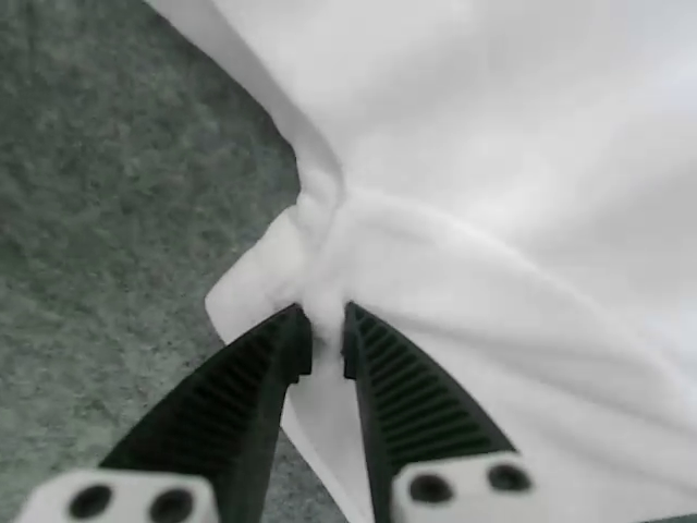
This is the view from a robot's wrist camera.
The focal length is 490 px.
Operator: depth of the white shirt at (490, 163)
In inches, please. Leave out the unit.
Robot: 4.3
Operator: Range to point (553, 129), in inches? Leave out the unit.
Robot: 4.2
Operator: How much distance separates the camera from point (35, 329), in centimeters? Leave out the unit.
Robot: 12.1
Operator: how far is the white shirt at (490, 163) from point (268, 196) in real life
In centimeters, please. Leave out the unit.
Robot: 4.9
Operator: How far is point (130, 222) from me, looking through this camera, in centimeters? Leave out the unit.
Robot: 11.1
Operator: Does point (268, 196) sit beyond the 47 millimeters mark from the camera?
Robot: yes
